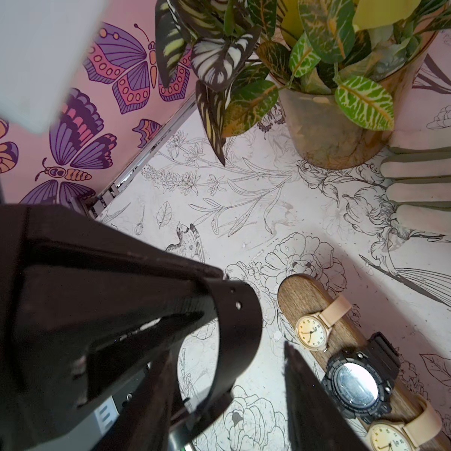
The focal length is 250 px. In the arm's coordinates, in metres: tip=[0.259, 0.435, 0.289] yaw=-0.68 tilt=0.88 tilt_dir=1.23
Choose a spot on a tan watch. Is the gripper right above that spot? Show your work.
Tan watch: at (312, 330)
Where the gripper would land: (229, 365)
Offset right in the image ≈ 0.016 m
Offset up in the image ≈ 0.008 m
Image right, in the arm's axes = (cos(yaw), sin(yaw)) = (cos(-0.68), sin(-0.68)) = (0.778, -0.629)
Image up, in the arm's axes = (-sin(yaw), cos(yaw)) = (0.629, 0.778)
Move = offset right · image right + offset up · image up = 0.016 · (0.778, -0.629) + 0.008 · (0.629, 0.778) = (0.017, -0.004) m
Goal = tip + move = (0.259, 0.435) + (0.017, -0.004) = (0.276, 0.431) m
Distance to move = √(0.017² + (-0.004)²) = 0.017 m
Lined up (within 0.02 m)? 0.017 < 0.02, so yes
